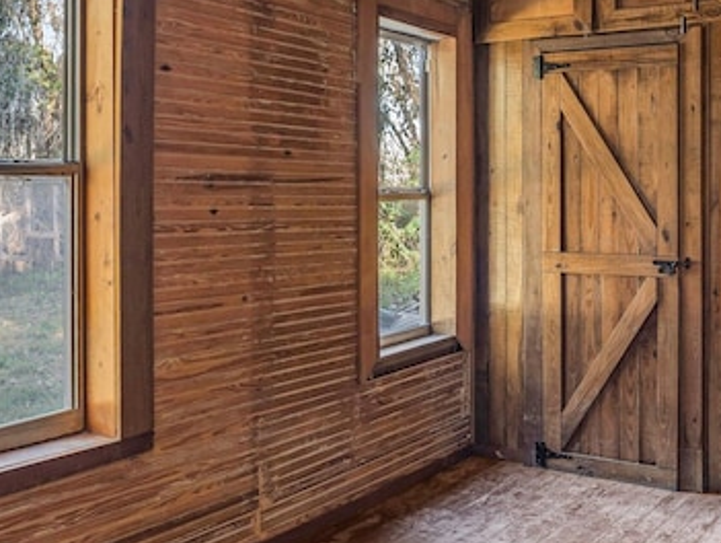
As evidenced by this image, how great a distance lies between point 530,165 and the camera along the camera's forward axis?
515 cm

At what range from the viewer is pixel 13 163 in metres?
2.98

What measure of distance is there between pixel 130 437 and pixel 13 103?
1125mm

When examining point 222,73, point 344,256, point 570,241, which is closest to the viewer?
point 222,73

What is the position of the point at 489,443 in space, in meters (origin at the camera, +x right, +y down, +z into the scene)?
(0.72, 0.96, 5.40)

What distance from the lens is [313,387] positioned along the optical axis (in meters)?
4.11

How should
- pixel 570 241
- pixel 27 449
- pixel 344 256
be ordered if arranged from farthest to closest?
pixel 570 241 → pixel 344 256 → pixel 27 449

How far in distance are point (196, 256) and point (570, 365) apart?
2.40 m

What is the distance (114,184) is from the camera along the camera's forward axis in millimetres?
3156

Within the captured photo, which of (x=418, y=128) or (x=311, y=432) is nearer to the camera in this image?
(x=311, y=432)

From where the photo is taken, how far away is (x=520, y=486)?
4840 mm

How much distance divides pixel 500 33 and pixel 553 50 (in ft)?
1.07

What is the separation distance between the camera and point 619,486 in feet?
15.9

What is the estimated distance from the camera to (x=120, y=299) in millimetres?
3175

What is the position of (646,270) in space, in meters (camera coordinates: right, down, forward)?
(1.43, -0.01, 4.81)

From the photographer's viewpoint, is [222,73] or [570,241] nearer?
[222,73]

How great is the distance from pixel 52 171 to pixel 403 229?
7.39 feet

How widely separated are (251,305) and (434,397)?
5.21ft

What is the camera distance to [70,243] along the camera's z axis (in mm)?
3220

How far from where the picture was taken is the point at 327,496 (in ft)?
13.8

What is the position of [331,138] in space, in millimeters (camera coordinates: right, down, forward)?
(-124, -576, 4211)

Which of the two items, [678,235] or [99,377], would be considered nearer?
[99,377]

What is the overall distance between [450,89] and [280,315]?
187 centimetres
